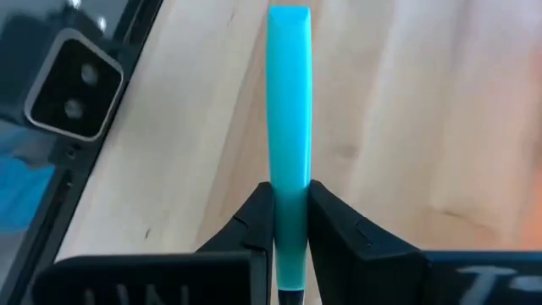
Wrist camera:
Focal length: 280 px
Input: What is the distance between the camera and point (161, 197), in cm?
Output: 15.3
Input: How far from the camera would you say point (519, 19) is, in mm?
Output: 169
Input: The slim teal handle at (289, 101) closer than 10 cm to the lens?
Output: yes
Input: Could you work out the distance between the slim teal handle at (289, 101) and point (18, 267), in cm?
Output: 17.1
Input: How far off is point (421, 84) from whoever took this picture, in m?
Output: 0.163
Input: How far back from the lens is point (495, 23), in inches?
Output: 6.7
